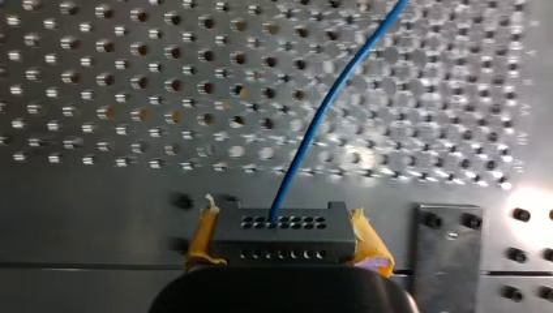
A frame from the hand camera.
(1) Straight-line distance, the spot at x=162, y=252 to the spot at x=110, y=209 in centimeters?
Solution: 4.3
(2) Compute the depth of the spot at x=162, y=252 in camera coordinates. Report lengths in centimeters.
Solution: 25.8
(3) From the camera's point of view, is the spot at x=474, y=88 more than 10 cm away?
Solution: Yes
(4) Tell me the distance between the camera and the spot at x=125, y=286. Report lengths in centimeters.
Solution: 25.8
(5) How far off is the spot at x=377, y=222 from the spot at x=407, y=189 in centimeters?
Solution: 3.1
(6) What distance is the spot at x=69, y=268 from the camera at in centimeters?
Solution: 25.2
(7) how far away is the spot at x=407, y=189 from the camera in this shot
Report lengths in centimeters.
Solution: 27.6
